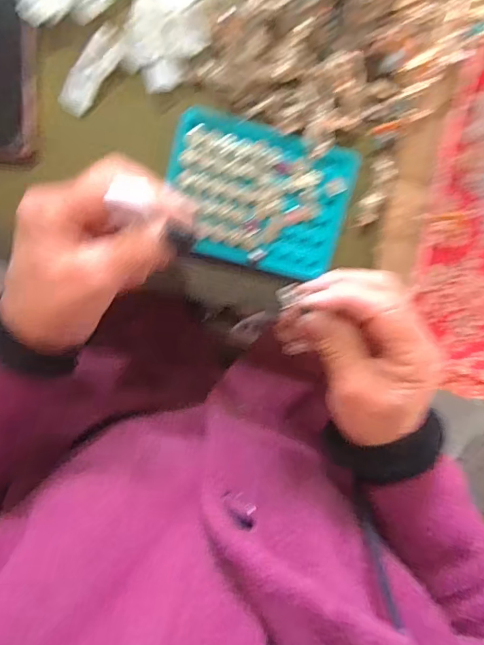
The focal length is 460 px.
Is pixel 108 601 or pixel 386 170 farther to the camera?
pixel 386 170

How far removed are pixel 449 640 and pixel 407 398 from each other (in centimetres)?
14.9

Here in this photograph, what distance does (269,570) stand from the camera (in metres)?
0.22

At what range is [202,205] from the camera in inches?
13.24

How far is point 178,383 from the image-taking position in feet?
1.53

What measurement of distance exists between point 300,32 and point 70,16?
164mm

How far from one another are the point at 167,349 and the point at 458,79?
346mm

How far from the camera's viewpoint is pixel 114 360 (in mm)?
458

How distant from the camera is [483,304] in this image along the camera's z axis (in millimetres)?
356

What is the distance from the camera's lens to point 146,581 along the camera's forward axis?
23.4cm

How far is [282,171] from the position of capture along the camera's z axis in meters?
0.34

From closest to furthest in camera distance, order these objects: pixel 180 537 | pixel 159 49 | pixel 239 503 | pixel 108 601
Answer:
1. pixel 108 601
2. pixel 180 537
3. pixel 239 503
4. pixel 159 49

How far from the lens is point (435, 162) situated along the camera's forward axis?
341 millimetres

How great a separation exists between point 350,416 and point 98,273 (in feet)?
0.58

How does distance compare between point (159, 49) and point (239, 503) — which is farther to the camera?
point (159, 49)

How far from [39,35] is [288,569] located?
37.5 centimetres

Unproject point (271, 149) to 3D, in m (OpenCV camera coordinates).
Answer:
(0.021, -0.126, 0.334)

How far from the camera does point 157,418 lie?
377mm

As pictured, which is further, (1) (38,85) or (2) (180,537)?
(1) (38,85)

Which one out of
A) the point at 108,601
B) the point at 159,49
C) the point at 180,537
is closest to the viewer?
the point at 108,601

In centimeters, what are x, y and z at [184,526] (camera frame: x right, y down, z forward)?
(-3.4, 12.0, 26.8)

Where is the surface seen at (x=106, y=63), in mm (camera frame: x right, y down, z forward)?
(-97, -186, 328)

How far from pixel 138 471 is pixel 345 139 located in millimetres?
279
